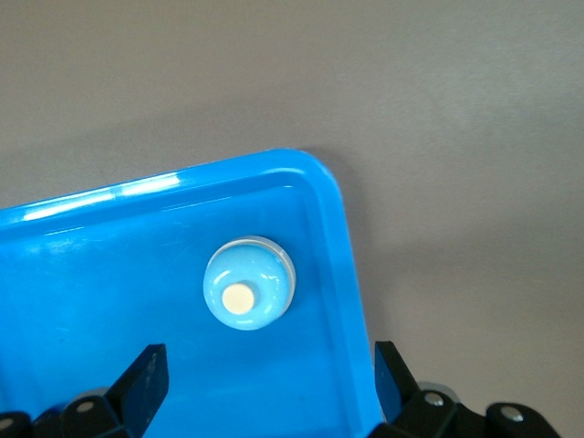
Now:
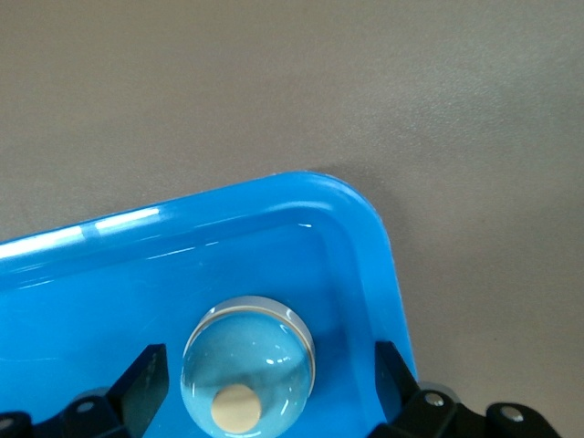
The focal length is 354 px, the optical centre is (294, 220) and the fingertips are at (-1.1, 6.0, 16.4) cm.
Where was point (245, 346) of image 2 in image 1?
[247, 263]
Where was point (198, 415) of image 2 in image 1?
[213, 302]
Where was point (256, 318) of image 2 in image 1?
[256, 248]
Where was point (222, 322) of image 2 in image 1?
[233, 248]
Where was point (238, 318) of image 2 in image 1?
[244, 247]
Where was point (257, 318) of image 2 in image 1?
[257, 248]
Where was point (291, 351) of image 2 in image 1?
[278, 273]
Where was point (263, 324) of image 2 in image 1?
[260, 252]
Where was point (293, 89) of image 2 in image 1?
[285, 93]
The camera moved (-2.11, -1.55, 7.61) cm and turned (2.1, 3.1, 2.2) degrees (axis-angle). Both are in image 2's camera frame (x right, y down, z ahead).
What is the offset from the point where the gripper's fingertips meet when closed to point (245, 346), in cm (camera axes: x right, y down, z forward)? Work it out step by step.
Same point in image 1: (247, 263)
Lens distortion: small
Without the rotation = (247, 263) rotated by (-2.1, -3.1, -2.2) degrees = (229, 279)
Shift in y = 279 − 346 = -67 px
Pixels from centre = 279 − 220 = 59 px
Depth = (focal length × move down − pixels from centre × move ahead) / shift = (354 × (-1.55) − 59 × 7.61) / (-67) = (-548.7 − 448.99) / (-67) = -997.69 / (-67) = 14.9 cm
Right of the camera = (x − centre x) × depth / focal length = (245 − 294) × 14.9 / 354 = -2.1 cm
Down from the camera = (y − centre y) × depth / focal length = (346 − 220) × 14.9 / 354 = 5.3 cm
Offset = (right, down, depth) − fingertips = (-2.1, 5.3, 14.9) − (-1.1, 6.0, 16.4) = (-1.0, -0.7, -1.5) cm
If I closed now, would that point be between the fingertips? yes
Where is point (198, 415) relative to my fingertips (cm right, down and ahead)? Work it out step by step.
Same point in image 1: (213, 302)
Lens distortion: small
Without the rotation = (213, 302) rotated by (-2.1, -3.1, -2.2) degrees = (195, 321)
Shift in y = 321 − 415 = -94 px
Pixels from centre = 321 − 220 = 101 px
Depth = (focal length × move down − pixels from centre × move ahead) / shift = (354 × (-1.55) − 101 × 7.61) / (-94) = (-548.7 − 768.61) / (-94) = -1317.31 / (-94) = 14.0 cm
Right of the camera = (x − centre x) × depth / focal length = (198 − 294) × 14.0 / 354 = -3.8 cm
Down from the camera = (y − centre y) × depth / focal length = (415 − 220) × 14.0 / 354 = 7.7 cm
Offset = (right, down, depth) − fingertips = (-3.8, 7.7, 14.0) − (-1.1, 6.0, 16.4) = (-2.7, 1.7, -2.4) cm
If I closed now, would that point be between the fingertips? maybe
